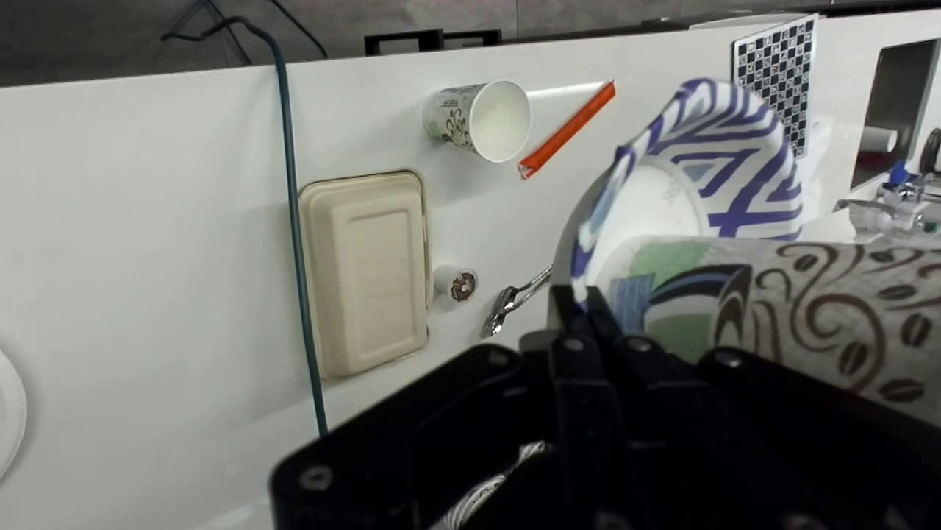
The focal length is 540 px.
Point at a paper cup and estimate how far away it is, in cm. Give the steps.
Location: (475, 115)
Opposite edges: (427, 132), (530, 116)
Apparent size = √((530 − 427)² + (132 − 116)²) = 104 px
Real size ≈ 12.3 cm
Distance from the camera = focal length × real size / apparent size = 540 × 12.3 / 104 = 63.9 cm
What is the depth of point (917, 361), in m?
0.120
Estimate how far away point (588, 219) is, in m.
0.157
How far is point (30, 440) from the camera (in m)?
0.490
